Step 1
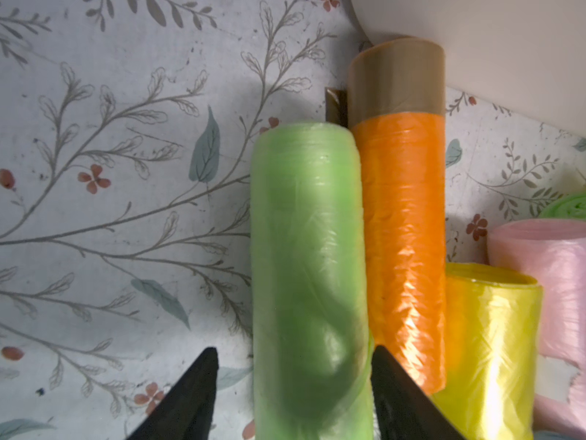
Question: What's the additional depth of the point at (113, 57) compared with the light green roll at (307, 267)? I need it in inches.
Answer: 0.9 in

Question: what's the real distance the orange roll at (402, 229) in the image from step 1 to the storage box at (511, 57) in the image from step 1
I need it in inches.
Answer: 3.5 in

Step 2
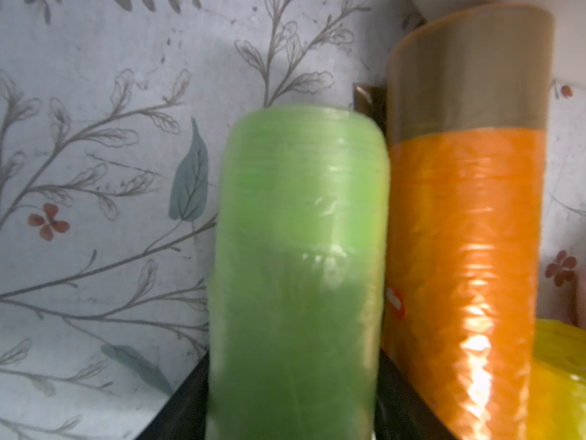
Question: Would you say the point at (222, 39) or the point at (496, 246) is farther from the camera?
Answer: the point at (222, 39)

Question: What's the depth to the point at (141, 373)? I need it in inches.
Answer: 3.8 in

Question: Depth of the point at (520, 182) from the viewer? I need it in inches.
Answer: 2.6 in

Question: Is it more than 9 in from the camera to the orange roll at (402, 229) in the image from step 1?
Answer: no

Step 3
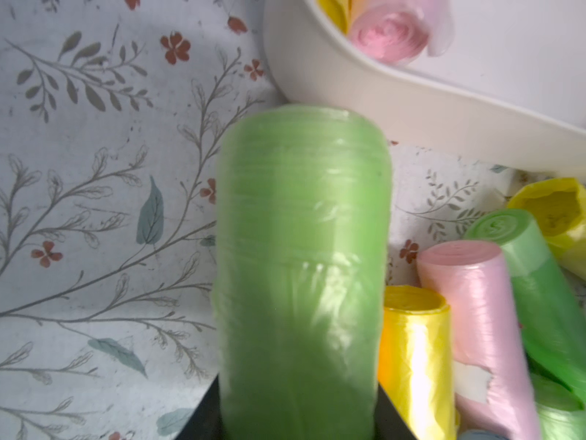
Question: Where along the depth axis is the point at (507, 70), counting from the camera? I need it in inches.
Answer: 8.0 in

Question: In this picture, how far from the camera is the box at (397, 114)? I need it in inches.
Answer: 5.0 in

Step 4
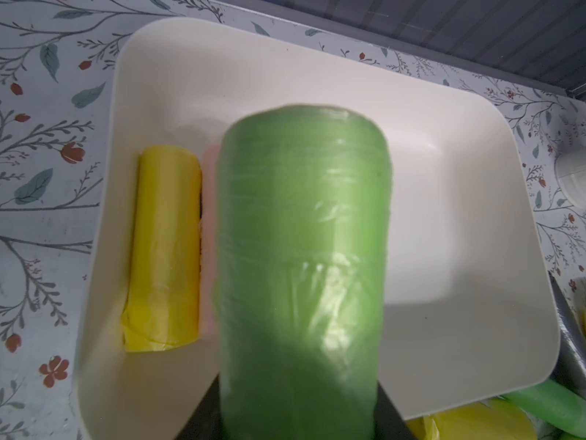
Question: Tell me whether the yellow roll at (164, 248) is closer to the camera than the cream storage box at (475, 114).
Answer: yes

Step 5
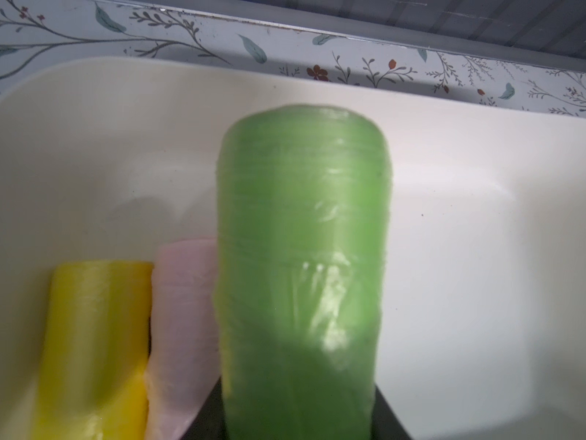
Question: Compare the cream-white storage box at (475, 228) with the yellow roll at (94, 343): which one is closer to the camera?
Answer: the yellow roll

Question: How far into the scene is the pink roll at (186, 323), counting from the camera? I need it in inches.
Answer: 4.3 in

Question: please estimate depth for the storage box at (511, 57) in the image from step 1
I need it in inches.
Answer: 4.4 in

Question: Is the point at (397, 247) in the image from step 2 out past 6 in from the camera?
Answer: no

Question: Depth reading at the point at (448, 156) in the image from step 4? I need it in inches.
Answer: 12.3 in

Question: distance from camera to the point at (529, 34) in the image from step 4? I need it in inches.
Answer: 15.3 in

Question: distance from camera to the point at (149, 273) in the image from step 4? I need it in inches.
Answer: 6.1 in

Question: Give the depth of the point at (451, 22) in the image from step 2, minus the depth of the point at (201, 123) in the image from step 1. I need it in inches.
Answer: -2.2 in

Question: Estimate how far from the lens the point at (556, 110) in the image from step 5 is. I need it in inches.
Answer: 10.9 in

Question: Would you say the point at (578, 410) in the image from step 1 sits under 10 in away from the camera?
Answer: yes

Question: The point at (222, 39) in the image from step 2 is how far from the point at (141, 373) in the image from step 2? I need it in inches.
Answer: 4.8 in

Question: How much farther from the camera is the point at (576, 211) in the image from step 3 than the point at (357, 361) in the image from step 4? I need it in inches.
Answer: 4.0 in

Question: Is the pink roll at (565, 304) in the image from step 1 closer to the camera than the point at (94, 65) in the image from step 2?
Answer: no

